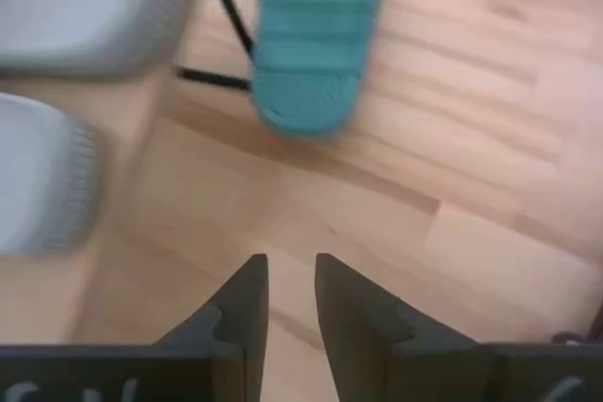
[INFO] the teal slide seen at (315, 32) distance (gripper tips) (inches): 8.2
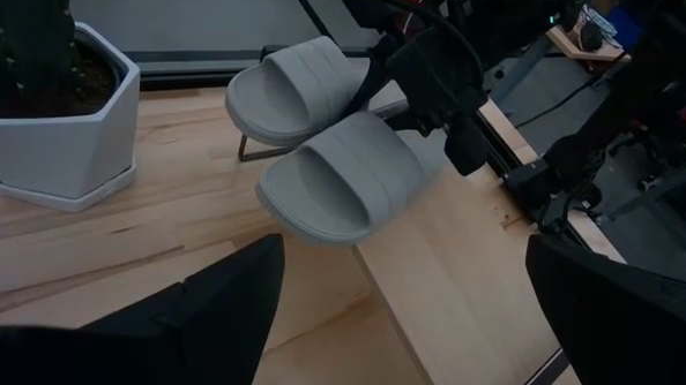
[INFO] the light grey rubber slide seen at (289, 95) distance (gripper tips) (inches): 11.5
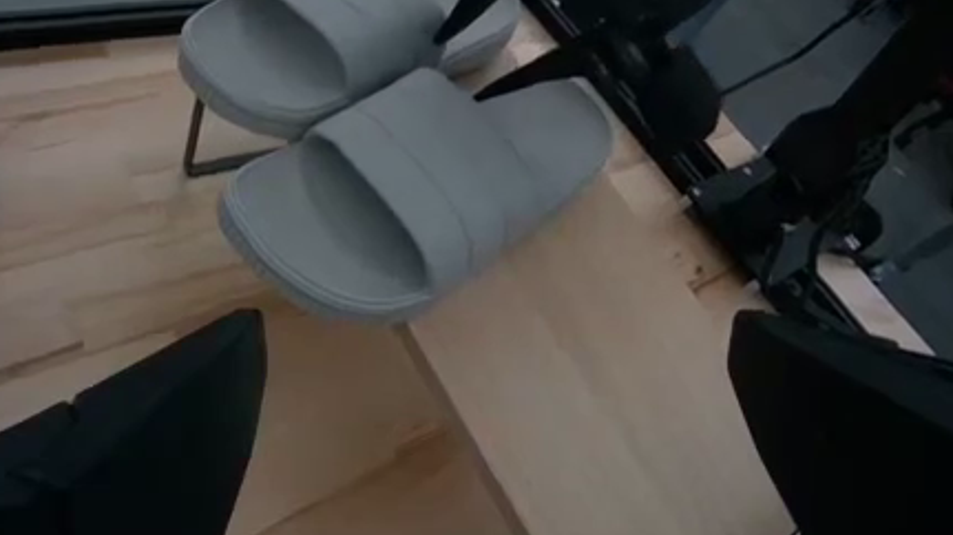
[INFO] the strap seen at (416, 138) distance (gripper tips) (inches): 9.4
